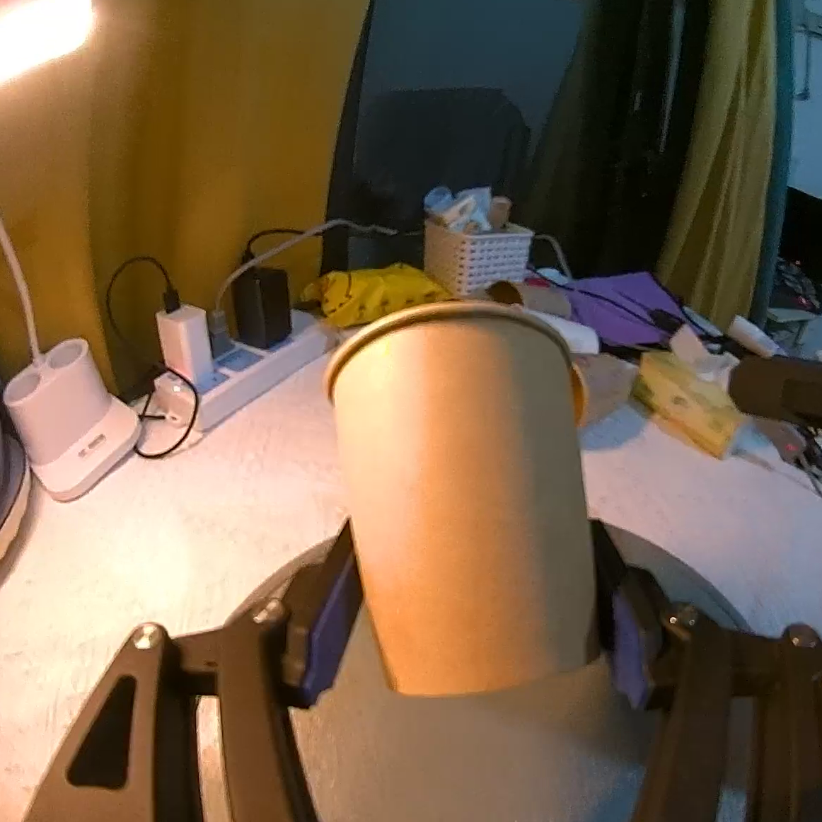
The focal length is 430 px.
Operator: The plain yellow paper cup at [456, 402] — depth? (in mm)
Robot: 87 millimetres
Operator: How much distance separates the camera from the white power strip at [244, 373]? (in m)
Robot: 0.33 metres
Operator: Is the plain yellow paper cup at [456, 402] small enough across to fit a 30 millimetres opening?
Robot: no
